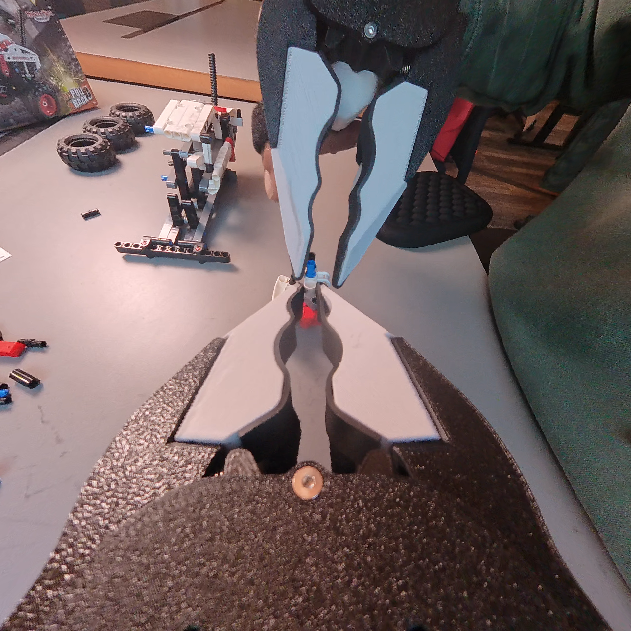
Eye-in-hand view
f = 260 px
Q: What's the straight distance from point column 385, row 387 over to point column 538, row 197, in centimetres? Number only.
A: 254.7
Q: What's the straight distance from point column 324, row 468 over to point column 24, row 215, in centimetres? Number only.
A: 37.2
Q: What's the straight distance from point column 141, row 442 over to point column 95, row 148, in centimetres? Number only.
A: 39.9
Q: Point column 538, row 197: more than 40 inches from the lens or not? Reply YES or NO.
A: YES.
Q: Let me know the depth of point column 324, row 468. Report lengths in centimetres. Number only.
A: 16.3
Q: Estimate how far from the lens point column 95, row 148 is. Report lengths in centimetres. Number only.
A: 31.1
